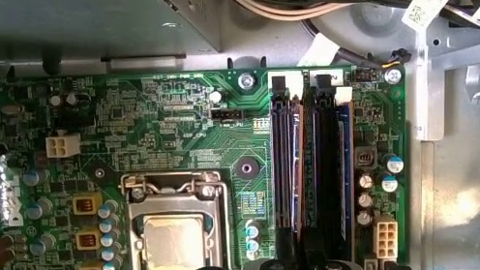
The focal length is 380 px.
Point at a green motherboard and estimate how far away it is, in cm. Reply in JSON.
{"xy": [65, 155], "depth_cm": 18.2}
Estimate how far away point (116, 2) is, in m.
0.093
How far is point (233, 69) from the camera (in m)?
0.190
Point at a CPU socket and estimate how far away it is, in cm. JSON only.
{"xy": [178, 225], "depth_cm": 19.3}
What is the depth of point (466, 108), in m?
0.208
